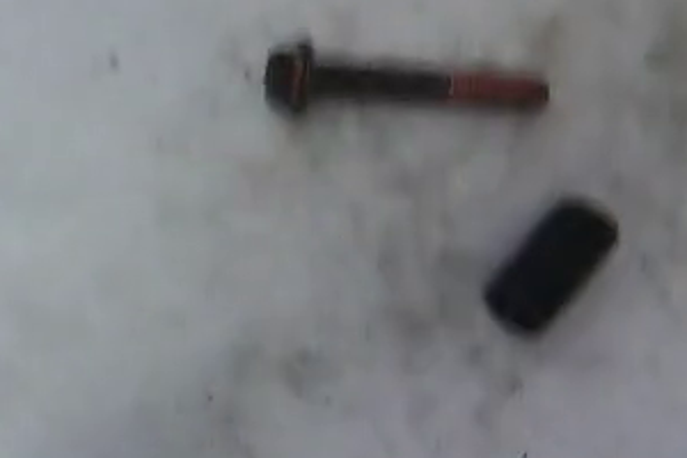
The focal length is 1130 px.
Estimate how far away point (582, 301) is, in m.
0.294
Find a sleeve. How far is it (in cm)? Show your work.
Pixel: (553, 266)
Opposite edges: (502, 322), (598, 209)
Size in the image = sqrt((598 - 502)^2 + (322 - 209)^2) = 148 px
Physical size ≈ 3.7 cm
Distance = focal length * physical size / size in the image = 1130 * 3.7 / 148 = 28.2 cm
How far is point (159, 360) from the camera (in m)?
0.283
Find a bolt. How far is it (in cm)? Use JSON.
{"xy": [404, 83], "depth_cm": 29.4}
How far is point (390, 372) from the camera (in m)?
0.287
